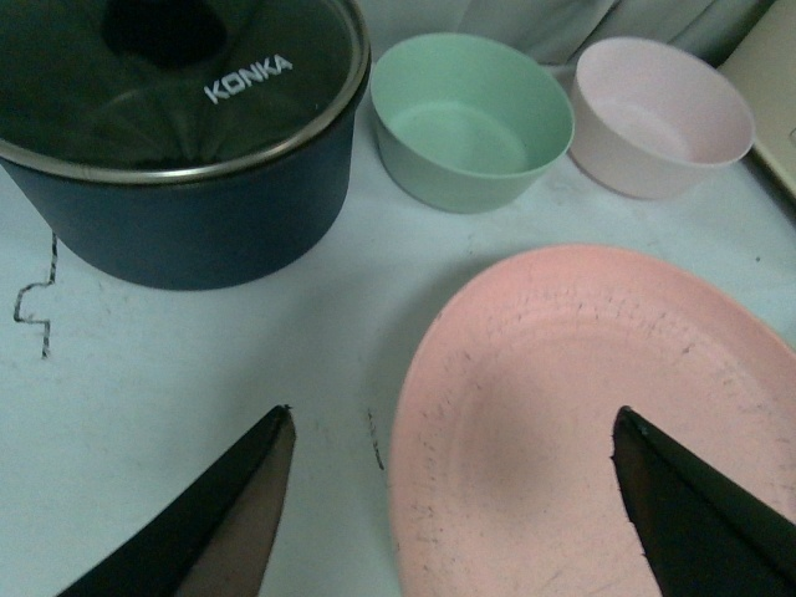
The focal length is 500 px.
How much approach distance remains between the fingertips and the pink plate located at x=561, y=372? Report lengths in cm. No need to be exact. Leave out the unit.
12
For this frame, decide whether the end effector is aligned with the pink plate located at x=561, y=372 to within 4 centimeters.
No
